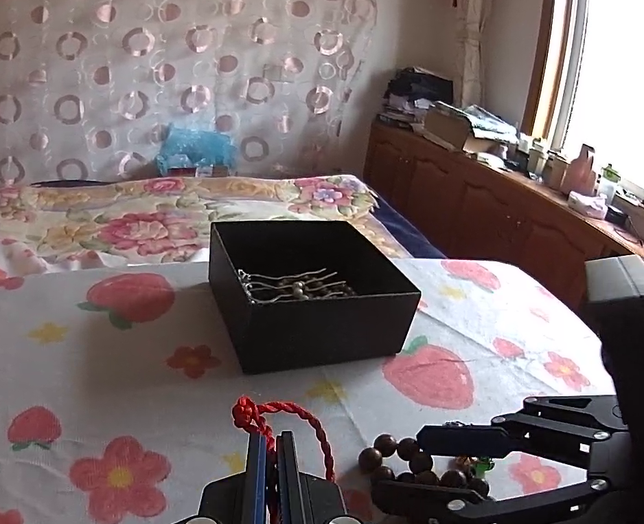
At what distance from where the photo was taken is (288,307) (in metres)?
0.25

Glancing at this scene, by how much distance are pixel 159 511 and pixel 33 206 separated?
48.78 inches

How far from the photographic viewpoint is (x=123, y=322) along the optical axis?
294 millimetres

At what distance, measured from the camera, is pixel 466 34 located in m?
1.92

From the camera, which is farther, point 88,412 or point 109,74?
point 109,74

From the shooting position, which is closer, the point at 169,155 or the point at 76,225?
the point at 76,225

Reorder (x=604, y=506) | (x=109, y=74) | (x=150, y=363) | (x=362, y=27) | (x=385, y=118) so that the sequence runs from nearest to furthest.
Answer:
1. (x=604, y=506)
2. (x=150, y=363)
3. (x=109, y=74)
4. (x=362, y=27)
5. (x=385, y=118)

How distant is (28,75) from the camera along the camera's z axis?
4.856 ft

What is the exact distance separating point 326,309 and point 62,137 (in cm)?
198.8

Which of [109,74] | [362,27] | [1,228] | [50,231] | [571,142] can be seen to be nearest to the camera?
[1,228]

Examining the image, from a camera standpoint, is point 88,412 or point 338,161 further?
point 338,161

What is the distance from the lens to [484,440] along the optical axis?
0.20m

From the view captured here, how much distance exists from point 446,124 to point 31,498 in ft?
6.55

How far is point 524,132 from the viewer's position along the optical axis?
1868mm

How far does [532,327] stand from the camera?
1.337 ft

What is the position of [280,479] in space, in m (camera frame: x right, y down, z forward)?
(-0.009, 0.051, 0.090)

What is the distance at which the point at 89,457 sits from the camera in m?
0.18

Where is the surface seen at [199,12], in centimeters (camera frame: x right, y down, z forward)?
(-52.9, -122.4, 171.8)

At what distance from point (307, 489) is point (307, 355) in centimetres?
19.4

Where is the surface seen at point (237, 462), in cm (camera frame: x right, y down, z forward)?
(-4.5, 10.7, 20.6)

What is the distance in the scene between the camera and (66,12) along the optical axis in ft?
4.70

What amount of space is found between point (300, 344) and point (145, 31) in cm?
196.5

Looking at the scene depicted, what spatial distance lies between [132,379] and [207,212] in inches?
40.99
